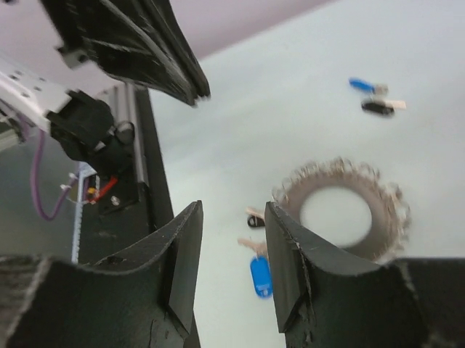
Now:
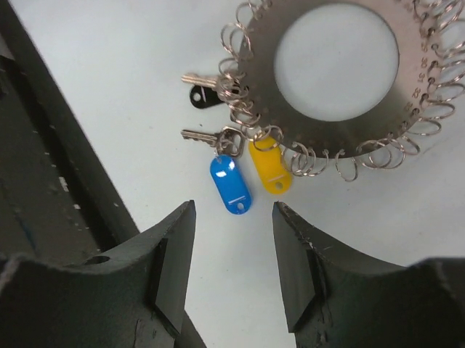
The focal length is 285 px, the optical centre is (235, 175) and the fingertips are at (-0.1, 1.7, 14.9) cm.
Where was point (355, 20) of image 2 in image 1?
[347, 196]
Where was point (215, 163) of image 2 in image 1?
[254, 260]
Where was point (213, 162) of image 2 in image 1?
[254, 260]
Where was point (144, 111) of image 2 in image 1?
[217, 224]
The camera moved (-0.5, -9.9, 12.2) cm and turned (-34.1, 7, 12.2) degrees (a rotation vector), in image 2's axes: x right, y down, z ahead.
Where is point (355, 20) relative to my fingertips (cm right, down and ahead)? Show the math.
Match in image 1: (347, 196)
Lens distortion: small
With the camera's turn undone = (347, 196) rotated by (34.1, -7, -12.2) degrees = (305, -10)
Disparity in x = 305 − 355 = -50 px
Pixels from centre = 305 − 235 = 70 px
Depth = (focal length × move right − pixels from centre × move ahead) / disparity = (285 × (-0.5) − 70 × 12.2) / (-50) = (-142.5 − 854) / (-50) = -996.5 / (-50) = 19.9 cm
Right of the camera ≈ 8.5 cm
Down from the camera ≈ -11.0 cm
From the fingertips = (right, down, depth) − fingertips = (8.5, -11.0, 19.9) − (-0.1, 1.7, 14.9) = (8.6, -12.7, 5.0) cm
Would closing now pinch that exact spot? no
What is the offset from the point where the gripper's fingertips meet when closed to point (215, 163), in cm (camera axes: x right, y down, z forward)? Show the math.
Match in image 1: (254, 260)
Lens distortion: small
With the camera's turn undone = (254, 260) rotated by (34.1, -7, -12.2) degrees = (217, 84)
Disparity in y = 84 − 163 = -79 px
Pixels from centre = 84 − 175 = -91 px
Depth = (focal length × move down − pixels from centre × move ahead) / disparity = (285 × (-9.9) − (-91) × 12.2) / (-79) = (-2821.5 − (-1110.2)) / (-79) = -1711.3 / (-79) = 21.7 cm
Right of the camera = (x − centre x) × depth / focal length = (215 − 235) × 21.7 / 285 = -1.5 cm
Down from the camera = (y − centre y) × depth / focal length = (163 − 175) × 21.7 / 285 = -0.9 cm
From the fingertips = (right, down, depth) − fingertips = (-1.5, -0.9, 21.7) − (-0.1, 1.7, 14.9) = (-1.4, -2.6, 6.8) cm
Would closing now pinch that exact spot? no
